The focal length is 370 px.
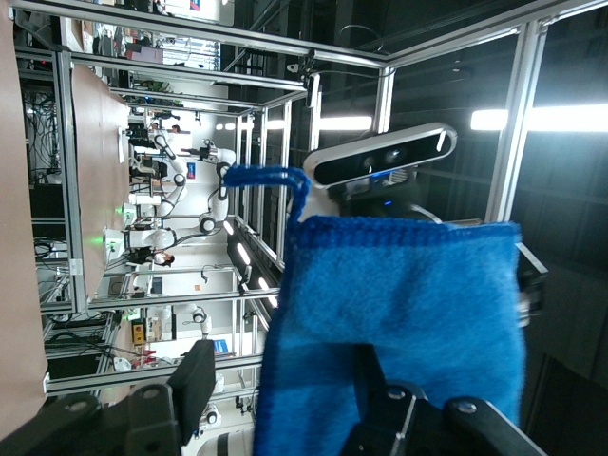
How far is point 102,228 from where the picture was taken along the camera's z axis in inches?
81.99

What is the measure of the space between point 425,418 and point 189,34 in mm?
1216

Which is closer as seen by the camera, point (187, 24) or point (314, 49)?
point (187, 24)

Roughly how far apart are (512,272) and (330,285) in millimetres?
74

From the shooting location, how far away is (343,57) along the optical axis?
1227mm

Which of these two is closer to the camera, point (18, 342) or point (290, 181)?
point (290, 181)

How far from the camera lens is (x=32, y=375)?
3.452 ft

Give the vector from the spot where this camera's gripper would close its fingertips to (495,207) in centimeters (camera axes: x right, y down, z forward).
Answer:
(47.0, -12.2, 72.9)

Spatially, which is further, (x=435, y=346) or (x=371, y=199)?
(x=371, y=199)

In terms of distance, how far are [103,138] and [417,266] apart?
2.40 meters

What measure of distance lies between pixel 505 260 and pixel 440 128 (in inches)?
4.49

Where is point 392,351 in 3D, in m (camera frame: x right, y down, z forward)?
(0.034, 0.047, 0.145)

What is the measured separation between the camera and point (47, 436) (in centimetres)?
9.3

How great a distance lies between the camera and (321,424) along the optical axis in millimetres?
147

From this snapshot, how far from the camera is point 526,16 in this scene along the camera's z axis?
31.11 inches

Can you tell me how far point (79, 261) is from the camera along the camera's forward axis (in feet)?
5.39

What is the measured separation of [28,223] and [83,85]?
969 millimetres

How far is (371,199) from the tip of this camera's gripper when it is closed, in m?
0.12

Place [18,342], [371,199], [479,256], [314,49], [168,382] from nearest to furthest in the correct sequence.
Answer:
[168,382], [479,256], [371,199], [18,342], [314,49]

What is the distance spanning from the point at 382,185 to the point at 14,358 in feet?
3.68

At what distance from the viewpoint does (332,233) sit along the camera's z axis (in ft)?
0.44

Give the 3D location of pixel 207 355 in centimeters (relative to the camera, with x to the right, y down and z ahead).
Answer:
(-3.9, 4.9, 14.4)

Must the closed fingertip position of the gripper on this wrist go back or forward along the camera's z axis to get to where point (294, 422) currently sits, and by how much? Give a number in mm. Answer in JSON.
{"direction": "back", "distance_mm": 19}

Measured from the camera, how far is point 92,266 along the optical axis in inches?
72.19

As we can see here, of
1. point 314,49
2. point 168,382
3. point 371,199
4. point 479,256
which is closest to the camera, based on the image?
point 168,382

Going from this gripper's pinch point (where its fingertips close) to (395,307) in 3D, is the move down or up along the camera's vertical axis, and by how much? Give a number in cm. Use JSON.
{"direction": "up", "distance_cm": 3.3}

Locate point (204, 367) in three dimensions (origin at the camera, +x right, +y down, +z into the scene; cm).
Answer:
(-3.9, 5.2, 14.1)
